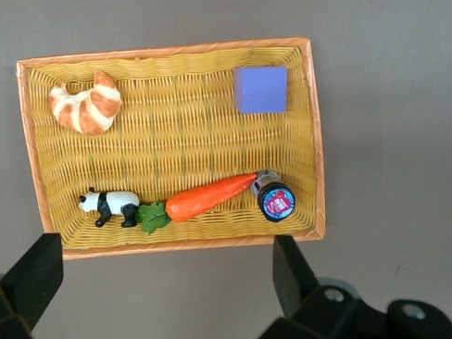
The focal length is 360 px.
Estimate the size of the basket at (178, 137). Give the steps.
Physical span ≈ 39.5 cm
Edges: (29, 160), (320, 136)
Apparent span = √((320 − 29)² + (160 − 136)²) = 292 px
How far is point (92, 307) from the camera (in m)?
0.580
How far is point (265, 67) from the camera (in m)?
0.476
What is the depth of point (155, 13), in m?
0.530
